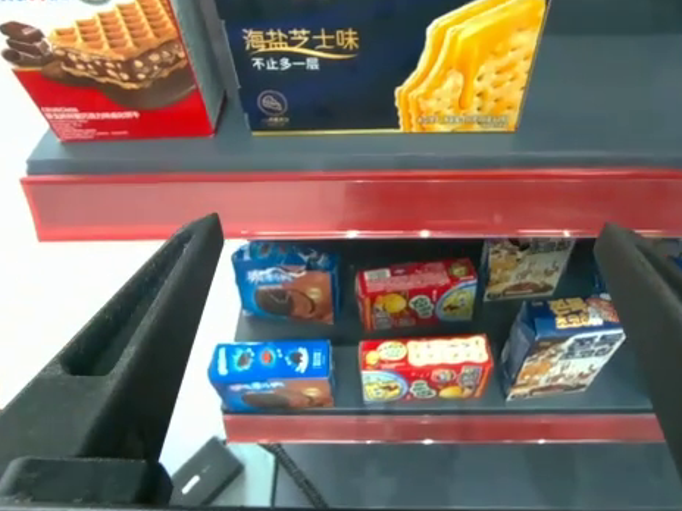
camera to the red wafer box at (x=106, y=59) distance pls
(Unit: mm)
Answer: The red wafer box at (x=106, y=59) sits about 252 mm away.
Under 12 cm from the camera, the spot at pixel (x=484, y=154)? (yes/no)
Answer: No.
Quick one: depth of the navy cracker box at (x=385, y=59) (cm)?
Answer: About 24.5 cm.
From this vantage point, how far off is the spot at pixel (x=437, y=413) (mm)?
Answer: Estimated at 559 mm.
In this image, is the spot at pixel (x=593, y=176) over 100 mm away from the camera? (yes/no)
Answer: Yes.
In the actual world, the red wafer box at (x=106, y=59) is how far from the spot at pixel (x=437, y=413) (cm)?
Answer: Roughly 48.1 cm.
